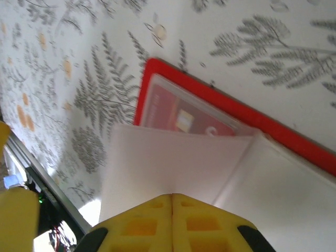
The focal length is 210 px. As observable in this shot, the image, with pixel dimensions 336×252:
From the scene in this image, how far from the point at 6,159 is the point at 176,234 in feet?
2.119

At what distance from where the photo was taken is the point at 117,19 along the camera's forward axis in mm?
137

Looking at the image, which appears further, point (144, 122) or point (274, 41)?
point (144, 122)

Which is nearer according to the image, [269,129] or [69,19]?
[269,129]

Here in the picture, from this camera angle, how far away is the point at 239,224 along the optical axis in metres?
0.064

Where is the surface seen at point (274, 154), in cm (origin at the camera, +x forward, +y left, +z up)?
(8.8, -4.5, -1.2)

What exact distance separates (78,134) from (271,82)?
19.9 cm

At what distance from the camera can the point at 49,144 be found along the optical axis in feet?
0.962

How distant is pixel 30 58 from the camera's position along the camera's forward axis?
259 mm

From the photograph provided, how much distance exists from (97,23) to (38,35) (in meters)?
0.122

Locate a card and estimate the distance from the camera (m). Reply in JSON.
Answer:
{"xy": [181, 118], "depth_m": 0.117}

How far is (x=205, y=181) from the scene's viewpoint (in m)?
0.106

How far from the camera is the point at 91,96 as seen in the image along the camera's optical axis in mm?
183

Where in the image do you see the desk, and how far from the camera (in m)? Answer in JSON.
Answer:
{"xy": [294, 42], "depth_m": 0.077}

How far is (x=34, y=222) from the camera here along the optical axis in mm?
101

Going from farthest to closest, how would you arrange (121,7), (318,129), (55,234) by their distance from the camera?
(55,234), (121,7), (318,129)

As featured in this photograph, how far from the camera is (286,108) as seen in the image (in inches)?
3.33

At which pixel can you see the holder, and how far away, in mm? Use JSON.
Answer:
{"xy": [236, 110], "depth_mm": 96}

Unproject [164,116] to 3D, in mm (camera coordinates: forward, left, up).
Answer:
(125, 3, 6)
